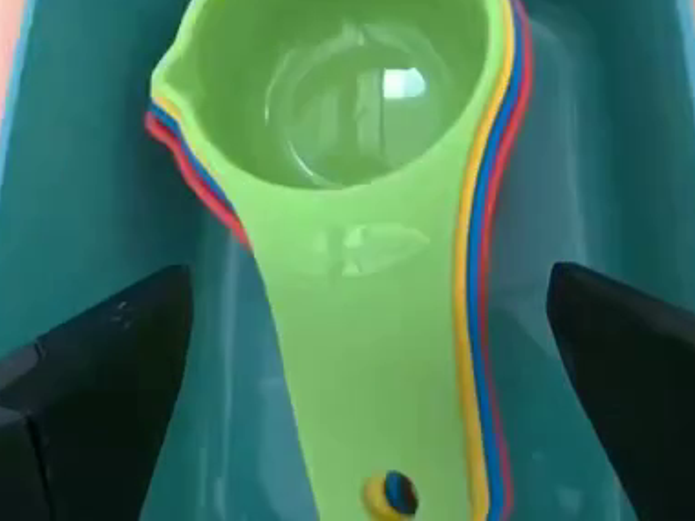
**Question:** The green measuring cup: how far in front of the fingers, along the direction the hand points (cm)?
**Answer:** roughly 5.8 centimetres

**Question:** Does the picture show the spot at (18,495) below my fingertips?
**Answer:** yes

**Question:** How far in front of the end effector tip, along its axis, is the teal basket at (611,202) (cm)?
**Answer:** roughly 5.1 centimetres

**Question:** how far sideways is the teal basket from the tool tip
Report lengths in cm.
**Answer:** 6.8 centimetres to the right

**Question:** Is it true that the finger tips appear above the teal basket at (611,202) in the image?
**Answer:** no

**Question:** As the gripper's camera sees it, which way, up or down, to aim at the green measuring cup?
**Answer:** up

